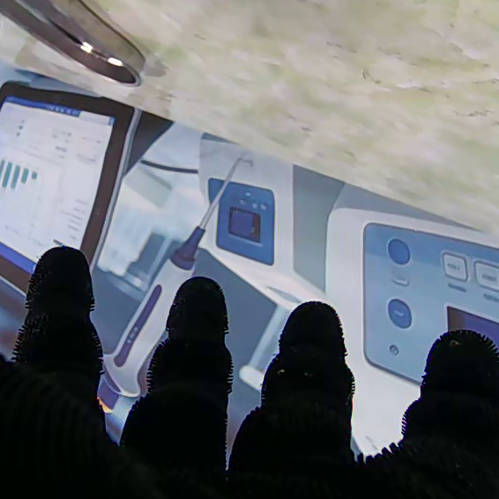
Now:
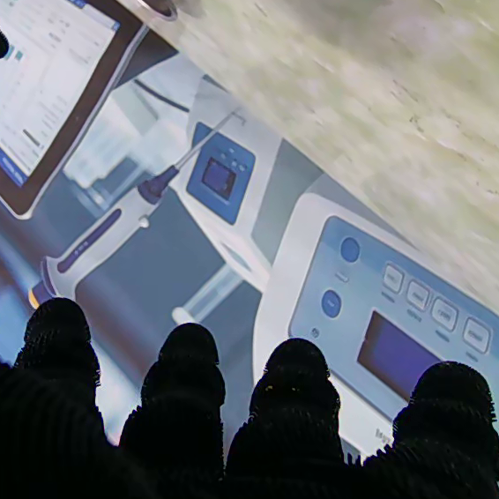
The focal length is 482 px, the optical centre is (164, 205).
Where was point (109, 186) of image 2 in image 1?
[144, 266]
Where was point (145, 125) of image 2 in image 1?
[162, 198]
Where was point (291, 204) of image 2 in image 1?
[323, 225]
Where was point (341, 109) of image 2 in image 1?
[305, 98]
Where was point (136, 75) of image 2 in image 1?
[140, 156]
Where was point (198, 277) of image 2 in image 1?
[256, 329]
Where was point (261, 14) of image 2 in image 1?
[197, 39]
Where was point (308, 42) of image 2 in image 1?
[244, 45]
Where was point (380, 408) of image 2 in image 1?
hidden
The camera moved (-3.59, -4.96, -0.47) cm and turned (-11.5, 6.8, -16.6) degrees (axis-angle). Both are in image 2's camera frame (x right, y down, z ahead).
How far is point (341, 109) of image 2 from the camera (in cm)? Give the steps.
Match in image 1: (305, 98)
Lens distortion: small
Without the rotation = (305, 98) rotated by (11.5, -6.8, 16.6) degrees = (291, 36)
Disparity in y = 36 - 109 = -73 px
Pixels from centre = 36 - 205 = -169 px
Depth = (focal length · move down - pixels from centre · move ahead) / disparity = (482 · (-4.96) - (-169) · (-0.47)) / (-73) = (-2390.72 - 79.43) / (-73) = -2470.15 / (-73) = 33.8 cm
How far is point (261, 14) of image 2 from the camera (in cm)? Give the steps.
Match in image 1: (197, 39)
Lens distortion: small
Without the rotation = (197, 39) rotated by (11.5, -6.8, 16.6) degrees = (206, -66)
Disparity in y = -66 - 14 = -80 px
Pixels from centre = -66 - 205 = -271 px
Depth = (focal length · move down - pixels from centre · move ahead) / disparity = (482 · (-4.96) - (-271) · (-0.47)) / (-80) = (-2390.72 - 127.37) / (-80) = -2518.09 / (-80) = 31.5 cm
